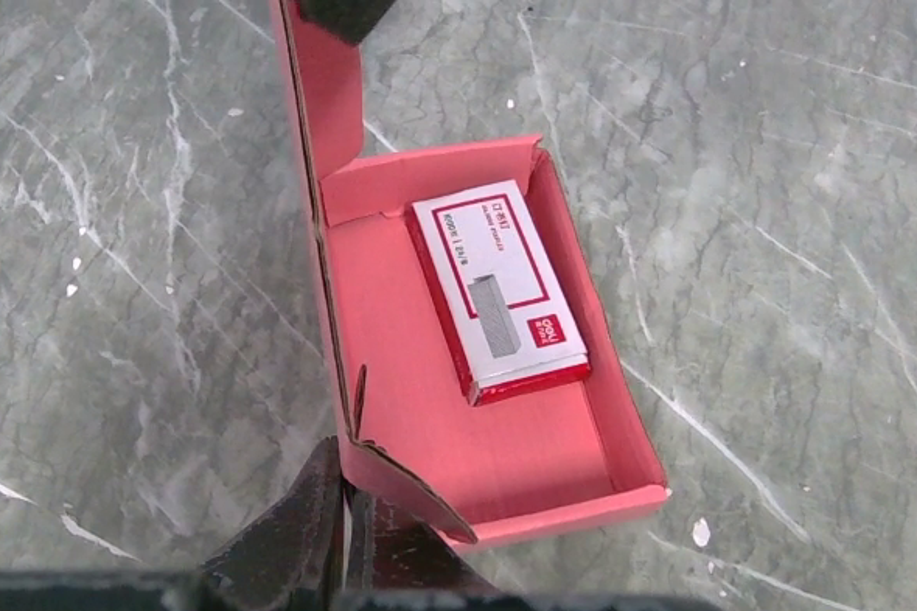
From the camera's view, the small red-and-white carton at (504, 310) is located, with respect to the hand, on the right.
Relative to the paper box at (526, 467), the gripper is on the left.
